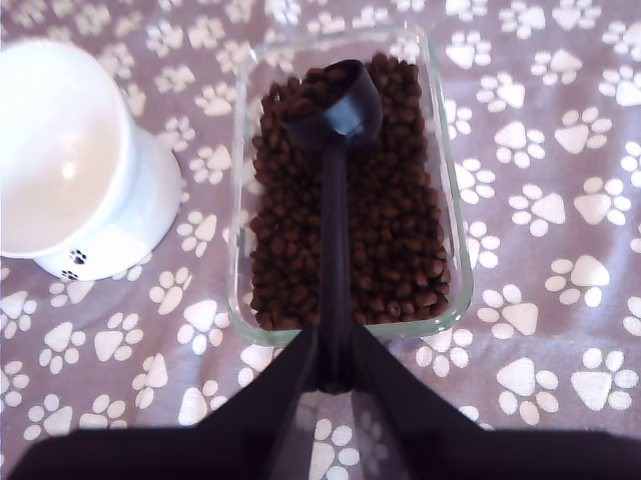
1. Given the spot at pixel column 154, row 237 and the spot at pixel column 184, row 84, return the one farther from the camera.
I think the spot at pixel column 184, row 84.
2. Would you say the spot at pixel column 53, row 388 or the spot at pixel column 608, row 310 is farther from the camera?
The spot at pixel column 53, row 388.
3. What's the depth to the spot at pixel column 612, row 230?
Roughly 263 mm from the viewpoint.
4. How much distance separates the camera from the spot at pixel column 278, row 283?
It's 240 mm away.
